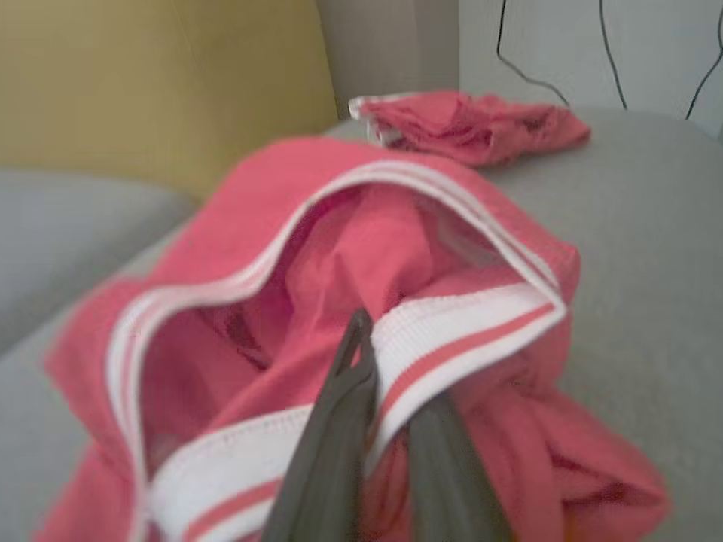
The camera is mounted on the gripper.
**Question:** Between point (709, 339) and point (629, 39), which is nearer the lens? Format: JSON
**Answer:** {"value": "point (709, 339)"}

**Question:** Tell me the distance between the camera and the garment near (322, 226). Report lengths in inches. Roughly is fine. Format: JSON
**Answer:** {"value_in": 5}

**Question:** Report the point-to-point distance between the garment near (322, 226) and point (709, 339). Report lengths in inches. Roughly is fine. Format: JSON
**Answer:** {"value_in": 8}

